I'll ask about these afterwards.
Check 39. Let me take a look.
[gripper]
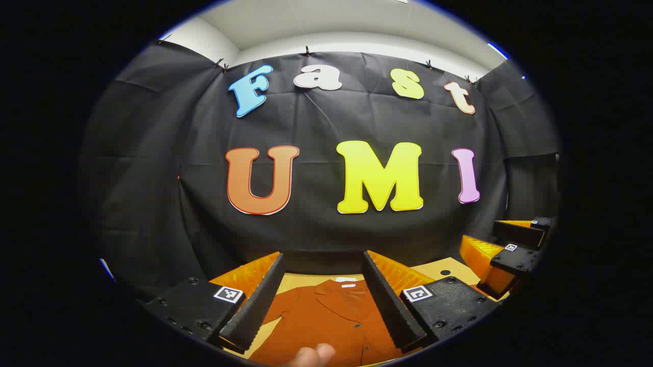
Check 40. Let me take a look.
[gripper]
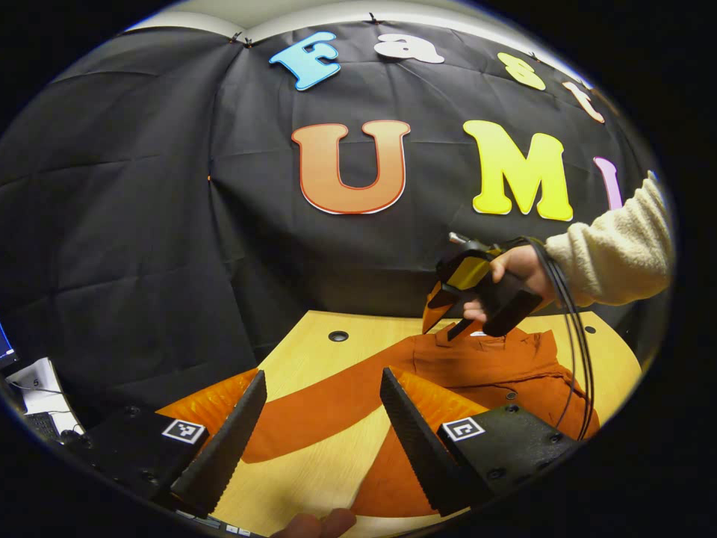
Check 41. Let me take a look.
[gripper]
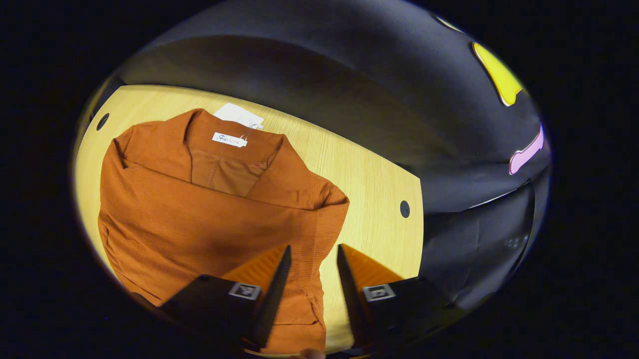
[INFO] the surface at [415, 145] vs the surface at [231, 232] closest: the surface at [231, 232]
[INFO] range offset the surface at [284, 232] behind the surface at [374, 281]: 6.0 in
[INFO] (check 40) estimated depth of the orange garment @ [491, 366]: 16.5 in
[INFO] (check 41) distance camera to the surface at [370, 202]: 13.3 in
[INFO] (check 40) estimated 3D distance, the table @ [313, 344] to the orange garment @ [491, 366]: 16.6 in
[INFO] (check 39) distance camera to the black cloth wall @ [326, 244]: 23.1 in
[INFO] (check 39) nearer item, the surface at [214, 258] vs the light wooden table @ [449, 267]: the light wooden table @ [449, 267]
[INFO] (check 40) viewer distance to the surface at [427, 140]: 20.1 in
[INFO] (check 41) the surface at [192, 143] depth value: 7.8 in
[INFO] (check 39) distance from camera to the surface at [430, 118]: 23.7 in
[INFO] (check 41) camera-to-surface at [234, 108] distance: 9.3 in
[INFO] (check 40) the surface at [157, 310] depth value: 18.6 in
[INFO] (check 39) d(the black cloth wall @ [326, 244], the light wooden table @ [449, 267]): 22.6 in
